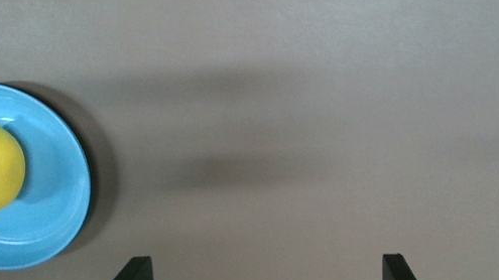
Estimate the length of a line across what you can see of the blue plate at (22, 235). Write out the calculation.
Real span ≈ 18.1 cm
Opposite edges: (30, 96), (30, 265)
Span in pixels = 265 − 96 = 169 px
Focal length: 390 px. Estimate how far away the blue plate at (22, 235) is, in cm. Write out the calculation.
Distance from the camera = focal length × real span / span in pixels = 390 × 18.1 / 169 = 41.8 cm
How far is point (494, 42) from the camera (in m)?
0.384
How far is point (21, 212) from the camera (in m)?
0.416
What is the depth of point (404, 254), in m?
0.429
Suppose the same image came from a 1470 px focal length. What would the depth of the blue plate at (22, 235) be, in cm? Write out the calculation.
Distance from the camera = focal length × real span / span in pixels = 1470 × 18.1 / 169 = 157.4 cm
